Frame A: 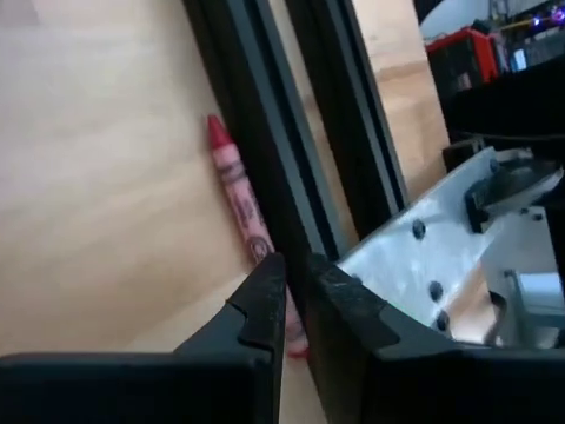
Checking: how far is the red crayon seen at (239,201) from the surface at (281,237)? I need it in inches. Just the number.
0.8
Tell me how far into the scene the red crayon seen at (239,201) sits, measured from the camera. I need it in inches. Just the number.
5.2
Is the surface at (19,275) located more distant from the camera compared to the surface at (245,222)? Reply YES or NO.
NO
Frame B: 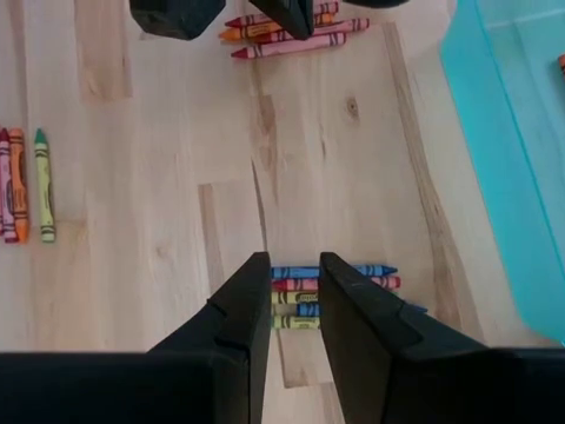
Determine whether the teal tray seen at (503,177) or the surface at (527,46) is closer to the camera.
teal tray seen at (503,177)
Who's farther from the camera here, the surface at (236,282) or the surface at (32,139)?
surface at (32,139)
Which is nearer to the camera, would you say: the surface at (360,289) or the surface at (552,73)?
surface at (360,289)
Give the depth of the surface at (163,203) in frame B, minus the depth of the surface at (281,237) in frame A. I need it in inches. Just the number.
6.0
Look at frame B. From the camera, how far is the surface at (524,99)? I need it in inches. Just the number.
11.9
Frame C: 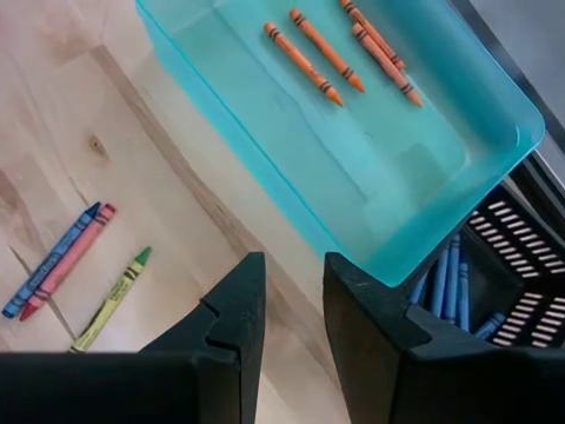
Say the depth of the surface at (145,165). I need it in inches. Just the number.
10.9
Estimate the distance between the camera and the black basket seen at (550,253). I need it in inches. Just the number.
11.5
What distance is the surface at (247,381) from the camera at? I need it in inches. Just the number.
2.6
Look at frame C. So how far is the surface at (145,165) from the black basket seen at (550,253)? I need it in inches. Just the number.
12.1
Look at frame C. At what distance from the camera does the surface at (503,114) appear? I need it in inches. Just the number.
11.8
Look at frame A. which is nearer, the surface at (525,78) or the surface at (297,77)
surface at (297,77)
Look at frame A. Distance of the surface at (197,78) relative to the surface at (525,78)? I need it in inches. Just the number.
14.5
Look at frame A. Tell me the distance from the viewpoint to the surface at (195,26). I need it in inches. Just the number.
5.1
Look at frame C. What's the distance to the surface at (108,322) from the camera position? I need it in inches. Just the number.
10.0
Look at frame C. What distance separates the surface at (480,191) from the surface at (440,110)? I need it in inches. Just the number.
4.0
